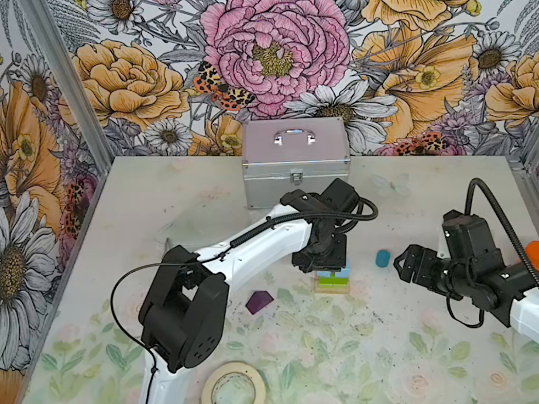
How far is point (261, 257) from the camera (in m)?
0.585
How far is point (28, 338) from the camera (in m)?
0.914
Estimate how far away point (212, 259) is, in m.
0.543
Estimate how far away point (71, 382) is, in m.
0.848
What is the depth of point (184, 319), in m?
0.530
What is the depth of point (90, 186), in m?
1.189
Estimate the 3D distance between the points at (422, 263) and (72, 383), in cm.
69.3
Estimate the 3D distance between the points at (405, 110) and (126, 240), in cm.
76.4
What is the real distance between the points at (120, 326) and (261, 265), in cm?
18.8
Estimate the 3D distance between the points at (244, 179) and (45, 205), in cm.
43.4
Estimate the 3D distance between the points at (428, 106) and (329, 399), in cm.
74.0
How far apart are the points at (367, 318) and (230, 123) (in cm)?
60.7
